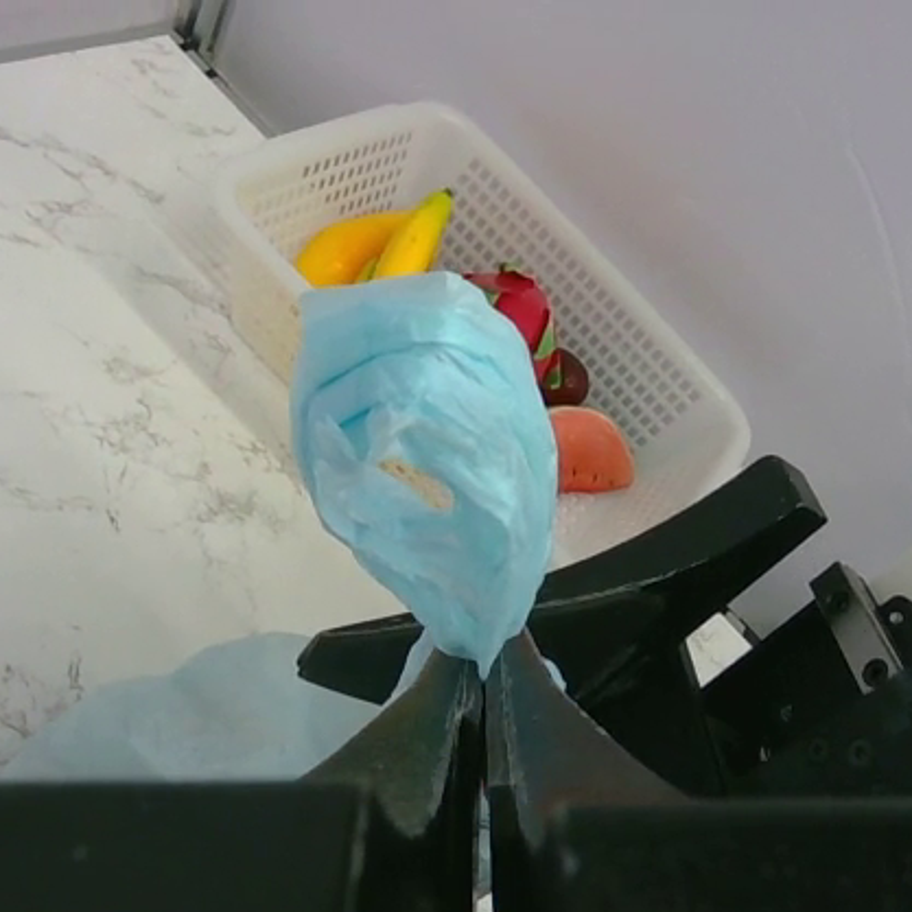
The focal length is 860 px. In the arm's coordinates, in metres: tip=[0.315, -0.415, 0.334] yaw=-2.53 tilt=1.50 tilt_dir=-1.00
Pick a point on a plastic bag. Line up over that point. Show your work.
Plastic bag: pixel (421, 425)
Where the gripper would land: (484, 634)
Offset right in the image: about -0.029 m
Offset up in the image: about 0.011 m
Image right, in the arm's axes = (cos(yaw), sin(yaw)) = (cos(-2.53), sin(-2.53)) = (-0.819, -0.574)
Image up, in the arm's axes = (-sin(yaw), cos(yaw)) = (0.574, -0.819)
Move = offset right * image right + offset up * image up = -0.029 * (-0.819, -0.574) + 0.011 * (0.574, -0.819) = (0.030, 0.008) m
Goal = tip + move = (0.315, -0.415) + (0.030, 0.008) = (0.345, -0.407) m
Length of the move = sqrt(0.030^2 + 0.008^2) = 0.031 m
Lined up before the move (within 0.02 m)? 0.031 >= 0.02, so no
